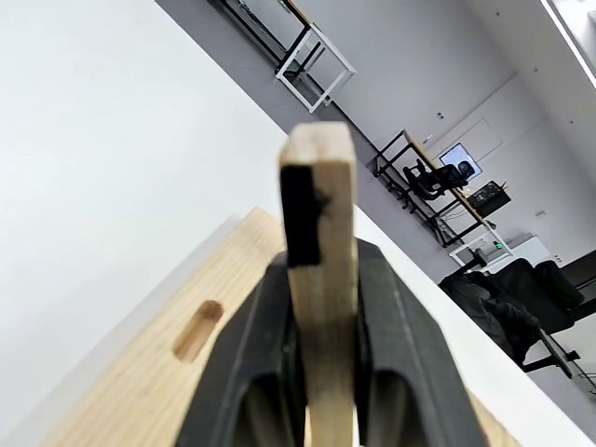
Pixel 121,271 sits 16.1 centimeters from the camera.
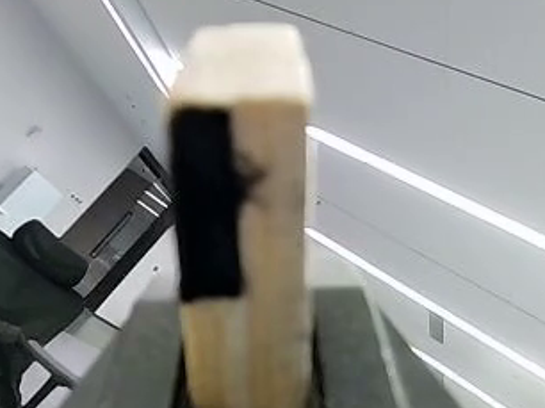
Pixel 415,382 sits 6.4 centimeters from the camera.
